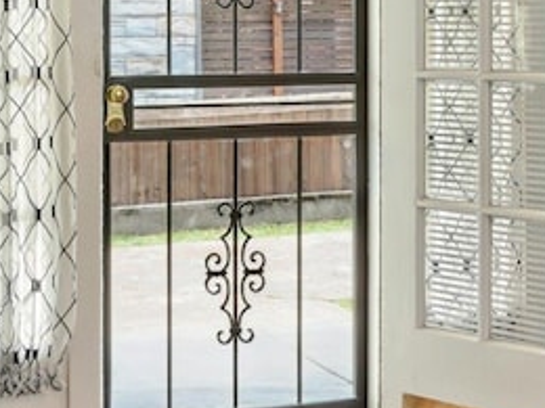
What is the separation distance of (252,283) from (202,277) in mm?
160

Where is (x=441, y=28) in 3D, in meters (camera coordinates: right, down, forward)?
(0.49, -0.51, 3.65)

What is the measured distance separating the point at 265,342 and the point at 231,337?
0.13 metres

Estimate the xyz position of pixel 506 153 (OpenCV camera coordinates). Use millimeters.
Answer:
(656, -144, 3568)

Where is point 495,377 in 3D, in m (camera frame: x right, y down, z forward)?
(0.62, 0.48, 3.58)

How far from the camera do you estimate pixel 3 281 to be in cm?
339

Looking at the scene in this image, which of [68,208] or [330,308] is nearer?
[68,208]

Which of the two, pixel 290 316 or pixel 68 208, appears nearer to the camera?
pixel 68 208

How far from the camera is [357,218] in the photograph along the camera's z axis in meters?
3.97

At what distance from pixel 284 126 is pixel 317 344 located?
745 mm

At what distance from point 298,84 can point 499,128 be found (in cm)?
67

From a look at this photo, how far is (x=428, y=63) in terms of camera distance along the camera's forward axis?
367 centimetres

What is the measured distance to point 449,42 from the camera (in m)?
3.63

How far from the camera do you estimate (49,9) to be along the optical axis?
3.37 meters

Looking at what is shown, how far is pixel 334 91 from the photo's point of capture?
3986 mm

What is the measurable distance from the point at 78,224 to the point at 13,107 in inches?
14.9

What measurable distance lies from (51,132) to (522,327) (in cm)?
142

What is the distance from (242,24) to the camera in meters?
3.82

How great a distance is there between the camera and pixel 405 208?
3.74 meters

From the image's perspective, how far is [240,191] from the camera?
389cm
